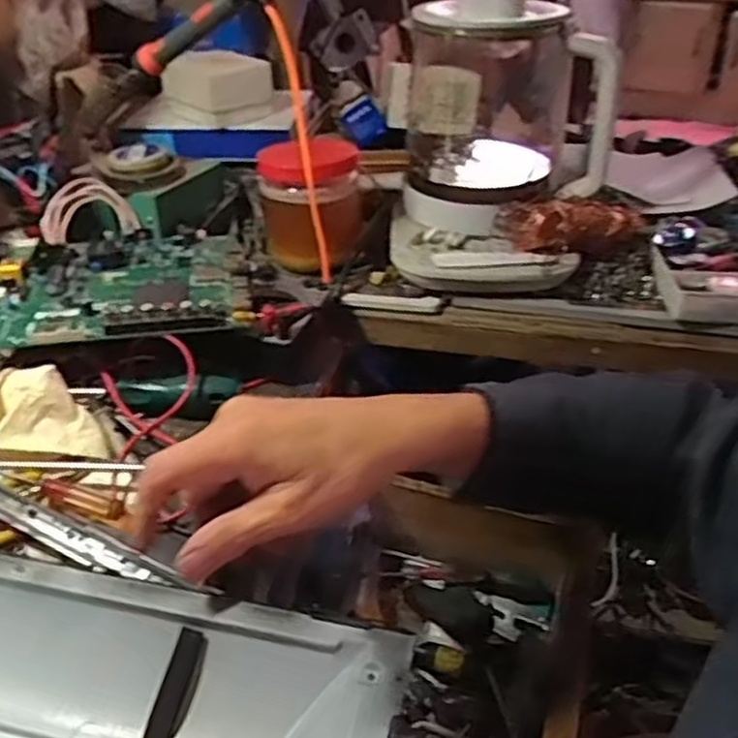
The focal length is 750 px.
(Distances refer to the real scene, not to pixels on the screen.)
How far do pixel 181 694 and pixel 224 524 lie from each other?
0.084 meters

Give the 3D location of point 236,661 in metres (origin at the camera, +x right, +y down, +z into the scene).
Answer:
(-0.066, 0.146, 0.375)

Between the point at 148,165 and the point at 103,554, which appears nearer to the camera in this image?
the point at 103,554

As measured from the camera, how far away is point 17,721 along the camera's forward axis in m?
0.371

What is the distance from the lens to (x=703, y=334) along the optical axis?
2.019 feet

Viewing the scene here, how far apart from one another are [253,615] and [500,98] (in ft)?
2.411

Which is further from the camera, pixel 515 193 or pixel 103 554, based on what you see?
pixel 515 193

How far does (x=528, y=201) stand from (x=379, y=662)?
43.9 cm

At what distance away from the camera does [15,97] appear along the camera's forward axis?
2.518 feet

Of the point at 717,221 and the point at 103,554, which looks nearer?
the point at 103,554

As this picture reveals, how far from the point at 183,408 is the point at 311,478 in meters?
0.216

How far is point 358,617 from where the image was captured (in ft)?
1.967

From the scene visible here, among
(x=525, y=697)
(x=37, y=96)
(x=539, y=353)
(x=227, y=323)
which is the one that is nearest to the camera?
(x=525, y=697)

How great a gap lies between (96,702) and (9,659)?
5.6 cm

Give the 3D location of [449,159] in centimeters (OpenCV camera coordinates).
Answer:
(8.2, -21.3, 76.6)

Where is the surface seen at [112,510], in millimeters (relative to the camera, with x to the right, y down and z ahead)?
(-161, 89, 472)

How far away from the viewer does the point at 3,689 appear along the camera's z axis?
38.2 centimetres

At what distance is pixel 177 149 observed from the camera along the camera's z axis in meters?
0.842

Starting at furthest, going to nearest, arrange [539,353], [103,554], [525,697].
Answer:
[539,353]
[525,697]
[103,554]

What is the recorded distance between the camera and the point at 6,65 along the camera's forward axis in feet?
2.496

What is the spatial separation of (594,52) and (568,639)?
18.72 inches

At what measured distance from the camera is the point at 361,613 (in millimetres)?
599

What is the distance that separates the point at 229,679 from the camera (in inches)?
14.63
